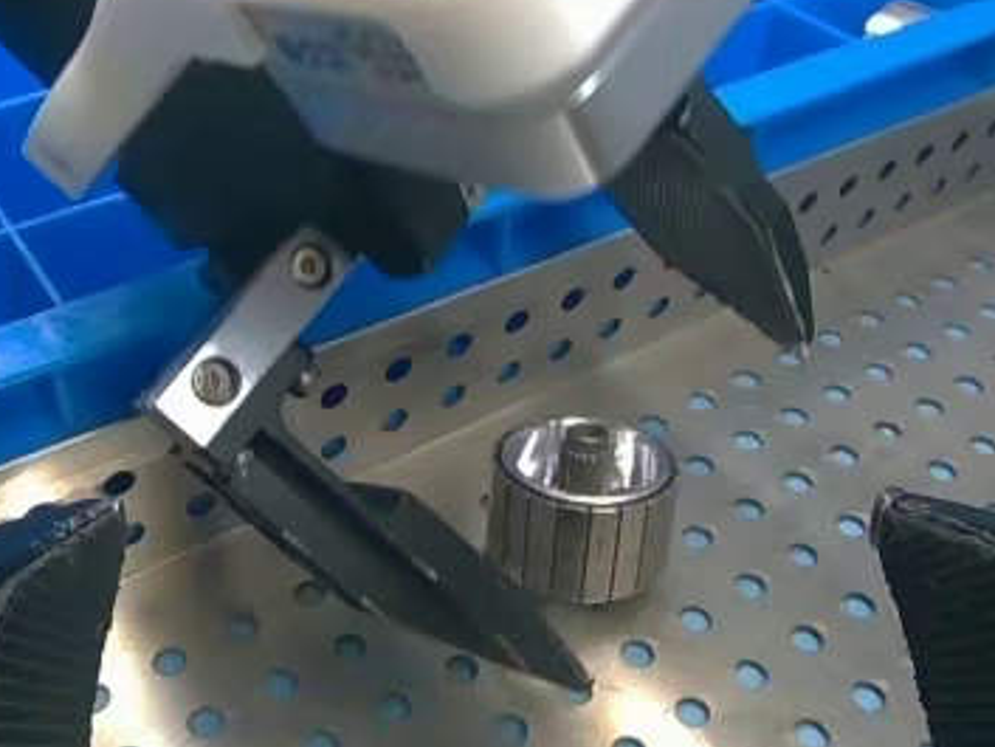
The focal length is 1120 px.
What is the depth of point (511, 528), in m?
0.212
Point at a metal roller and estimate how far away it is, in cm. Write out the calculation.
Pixel: (587, 486)
Edge pixels: (490, 503), (672, 519)
Size in the image = sqrt((672 - 490)^2 + (519 - 503)^2) = 183 px
Actual size ≈ 3.4 cm
Distance = focal length * actual size / size in the image = 1120 * 3.4 / 183 = 20.8 cm
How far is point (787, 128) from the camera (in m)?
0.260
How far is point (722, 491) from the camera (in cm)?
23.8
